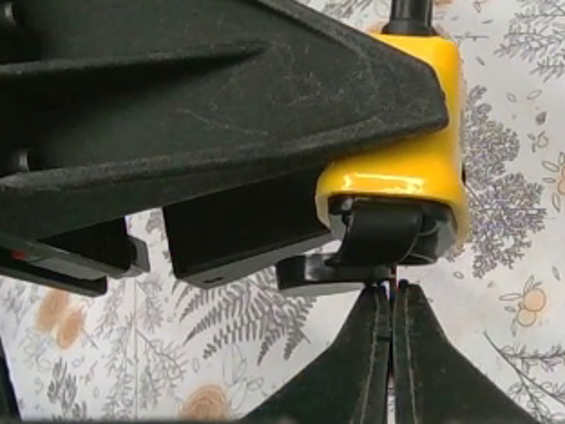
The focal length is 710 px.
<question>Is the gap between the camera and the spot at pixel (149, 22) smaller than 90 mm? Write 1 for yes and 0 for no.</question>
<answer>0</answer>
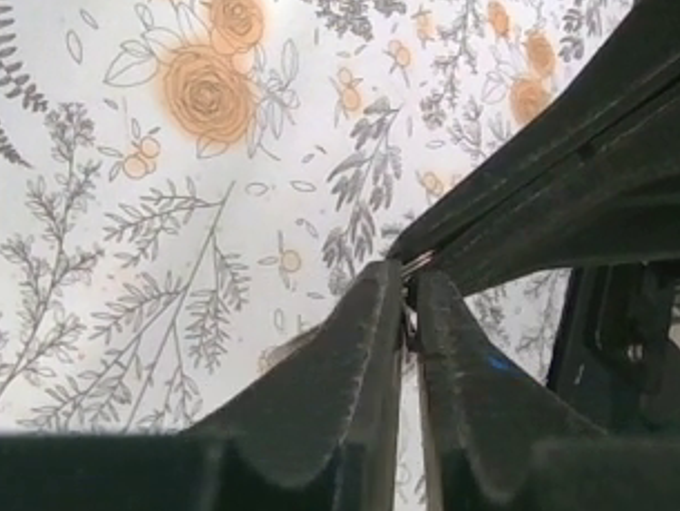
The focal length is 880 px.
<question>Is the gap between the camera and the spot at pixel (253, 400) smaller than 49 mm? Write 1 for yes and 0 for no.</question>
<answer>0</answer>
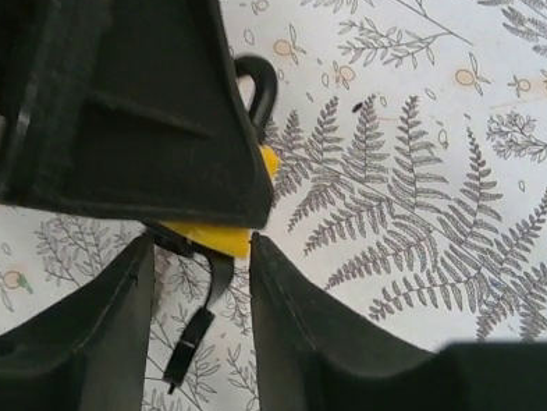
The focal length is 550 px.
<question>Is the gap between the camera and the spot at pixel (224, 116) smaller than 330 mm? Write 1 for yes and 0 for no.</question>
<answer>1</answer>
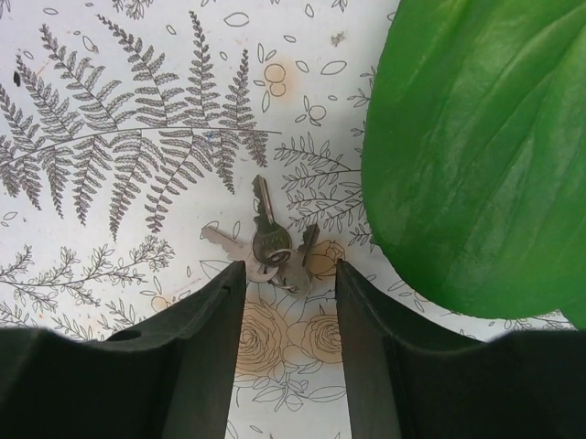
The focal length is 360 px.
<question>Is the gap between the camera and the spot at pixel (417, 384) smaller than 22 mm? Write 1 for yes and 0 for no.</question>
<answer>0</answer>
